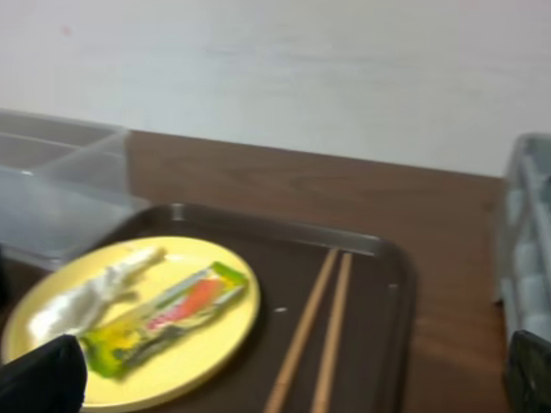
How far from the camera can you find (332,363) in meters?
0.296

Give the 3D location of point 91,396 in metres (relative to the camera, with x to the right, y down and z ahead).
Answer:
(-0.121, 0.125, 0.278)

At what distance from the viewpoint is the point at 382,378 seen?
0.937 ft

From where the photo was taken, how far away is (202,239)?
0.446 m

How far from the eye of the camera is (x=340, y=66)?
0.580m

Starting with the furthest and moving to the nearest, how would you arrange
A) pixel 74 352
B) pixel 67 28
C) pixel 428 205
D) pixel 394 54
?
pixel 67 28 → pixel 394 54 → pixel 428 205 → pixel 74 352

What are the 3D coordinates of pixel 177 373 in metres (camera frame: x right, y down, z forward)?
(-0.067, 0.115, 0.293)

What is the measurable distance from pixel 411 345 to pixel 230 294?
0.146 m

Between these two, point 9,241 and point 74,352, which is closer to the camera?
point 74,352

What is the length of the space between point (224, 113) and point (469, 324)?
48.3 cm

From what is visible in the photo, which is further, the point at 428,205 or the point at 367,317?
the point at 428,205

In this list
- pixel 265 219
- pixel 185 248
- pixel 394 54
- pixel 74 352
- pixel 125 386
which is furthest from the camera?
pixel 394 54

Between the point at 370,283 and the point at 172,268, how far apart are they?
182 mm

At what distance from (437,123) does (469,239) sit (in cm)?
19.2

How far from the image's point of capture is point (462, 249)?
0.421m

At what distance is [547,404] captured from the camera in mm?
79

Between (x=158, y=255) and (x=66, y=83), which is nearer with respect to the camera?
(x=158, y=255)

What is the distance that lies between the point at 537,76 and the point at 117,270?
1.675 ft

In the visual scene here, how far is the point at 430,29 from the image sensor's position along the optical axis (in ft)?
1.704

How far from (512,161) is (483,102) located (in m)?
0.148

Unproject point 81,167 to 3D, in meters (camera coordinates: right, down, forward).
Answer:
(-0.182, -0.037, 0.405)

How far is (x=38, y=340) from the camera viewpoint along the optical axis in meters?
0.307

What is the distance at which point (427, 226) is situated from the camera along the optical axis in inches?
18.23
